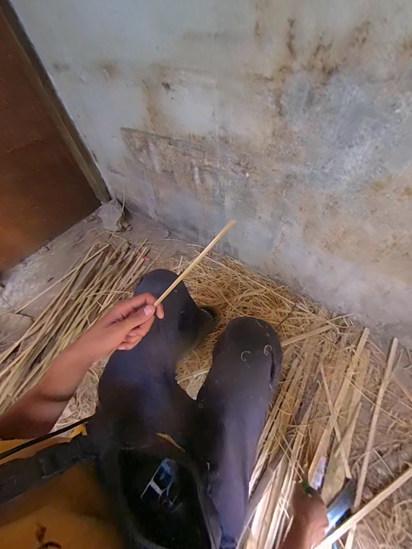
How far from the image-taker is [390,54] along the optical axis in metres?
0.39

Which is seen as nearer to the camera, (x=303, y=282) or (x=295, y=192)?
(x=295, y=192)

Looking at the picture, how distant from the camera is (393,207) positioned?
0.56m

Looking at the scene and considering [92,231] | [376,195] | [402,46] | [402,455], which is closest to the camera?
[402,46]

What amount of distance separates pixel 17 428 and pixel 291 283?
1020 mm

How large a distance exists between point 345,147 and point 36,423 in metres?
0.88

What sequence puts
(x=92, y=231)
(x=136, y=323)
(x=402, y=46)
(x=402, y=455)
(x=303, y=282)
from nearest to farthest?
1. (x=136, y=323)
2. (x=402, y=46)
3. (x=402, y=455)
4. (x=303, y=282)
5. (x=92, y=231)

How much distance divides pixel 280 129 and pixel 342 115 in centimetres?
15.0

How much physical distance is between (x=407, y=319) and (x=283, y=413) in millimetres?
558

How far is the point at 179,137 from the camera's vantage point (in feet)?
2.69

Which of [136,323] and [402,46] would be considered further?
[402,46]

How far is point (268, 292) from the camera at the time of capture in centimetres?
101.5

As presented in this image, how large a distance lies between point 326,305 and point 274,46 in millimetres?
929

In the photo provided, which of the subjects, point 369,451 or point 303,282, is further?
point 303,282

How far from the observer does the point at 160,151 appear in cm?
90.7

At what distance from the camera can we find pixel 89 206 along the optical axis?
1.50 metres

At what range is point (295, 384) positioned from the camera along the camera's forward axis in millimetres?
813

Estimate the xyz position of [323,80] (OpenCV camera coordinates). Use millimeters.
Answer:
(266, -438, 470)

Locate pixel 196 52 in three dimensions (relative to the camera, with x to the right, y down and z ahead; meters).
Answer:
(-0.027, -0.631, 0.592)

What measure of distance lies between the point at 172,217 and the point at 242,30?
2.745 feet

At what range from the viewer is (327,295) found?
0.96 metres

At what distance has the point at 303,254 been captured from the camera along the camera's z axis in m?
0.86

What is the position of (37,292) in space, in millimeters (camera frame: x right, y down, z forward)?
(-933, 99, 1151)
